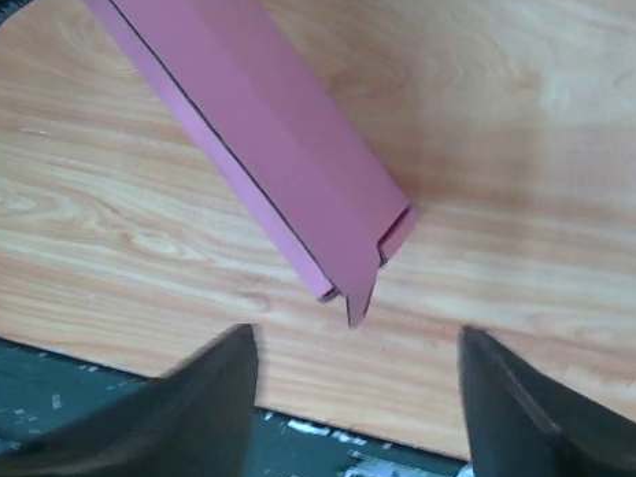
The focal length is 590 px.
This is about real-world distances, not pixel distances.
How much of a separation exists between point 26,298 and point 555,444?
1.025 ft

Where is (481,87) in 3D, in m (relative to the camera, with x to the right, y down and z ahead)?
(0.064, -0.058, 0.226)

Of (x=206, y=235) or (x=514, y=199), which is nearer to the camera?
(x=514, y=199)

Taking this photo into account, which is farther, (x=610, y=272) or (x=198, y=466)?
(x=610, y=272)

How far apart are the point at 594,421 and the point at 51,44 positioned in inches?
11.03

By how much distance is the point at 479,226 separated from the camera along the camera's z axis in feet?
0.786

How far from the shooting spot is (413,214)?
24.3 cm

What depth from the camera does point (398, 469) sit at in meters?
0.278

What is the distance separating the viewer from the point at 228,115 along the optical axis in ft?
0.566

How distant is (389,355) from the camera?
0.875ft

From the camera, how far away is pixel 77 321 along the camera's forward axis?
0.318 metres

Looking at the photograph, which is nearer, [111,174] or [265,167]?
[265,167]

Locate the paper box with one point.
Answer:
[254,110]

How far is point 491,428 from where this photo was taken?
0.357ft

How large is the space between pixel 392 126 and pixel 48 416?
0.253 meters

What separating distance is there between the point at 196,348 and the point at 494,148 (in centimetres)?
17.3

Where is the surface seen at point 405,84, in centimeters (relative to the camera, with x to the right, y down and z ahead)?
(3.5, -6.1, 23.5)

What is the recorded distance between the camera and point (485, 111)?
0.228 m
